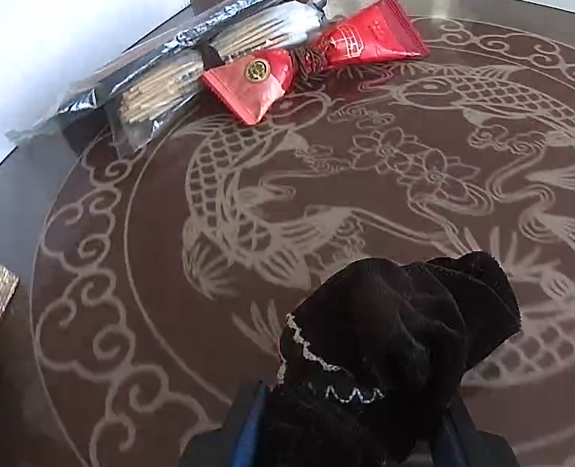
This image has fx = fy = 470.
What's the distance to pixel (x=114, y=386) from the camera position? Roughly is fine. It's roughly 163mm from the lens.
Give me the range from the camera to pixel (x=55, y=317). Roughly is fine. It's 192mm away.
Depth to pixel (x=36, y=271), please. Roughly is fine. I'd estimate 215mm.
nearer the camera? pixel (x=472, y=140) or pixel (x=545, y=233) Pixel (x=545, y=233), by the look of it.
What's the camera depth reading for pixel (x=187, y=227)? Roughly is fine. Estimated at 210mm.
Camera distance of pixel (x=446, y=389)? Roughly is fine. I'd say 99mm.
